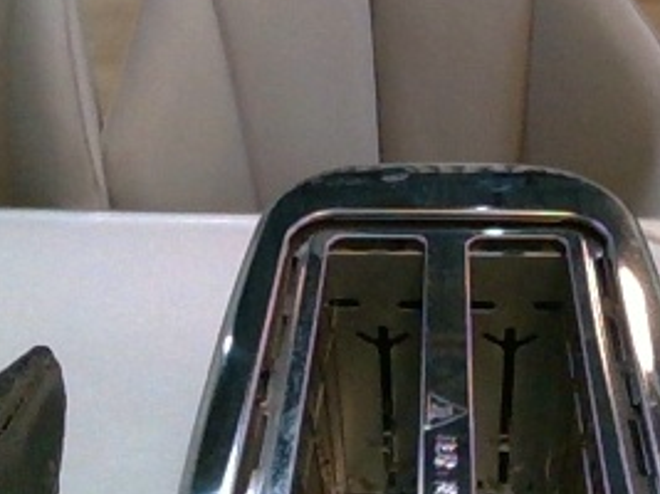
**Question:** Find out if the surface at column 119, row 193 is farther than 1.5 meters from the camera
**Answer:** no

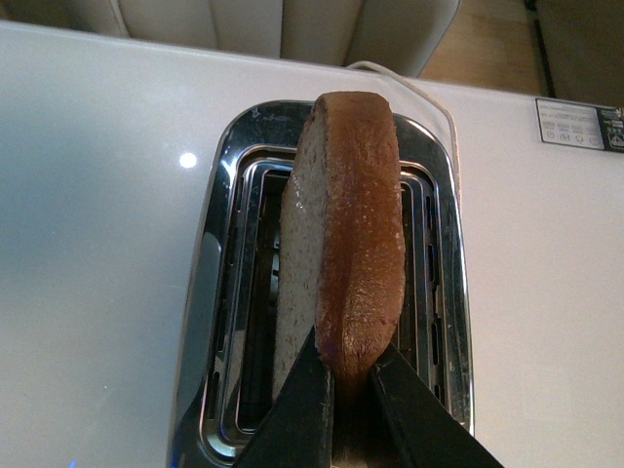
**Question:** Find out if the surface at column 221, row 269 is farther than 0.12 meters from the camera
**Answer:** yes

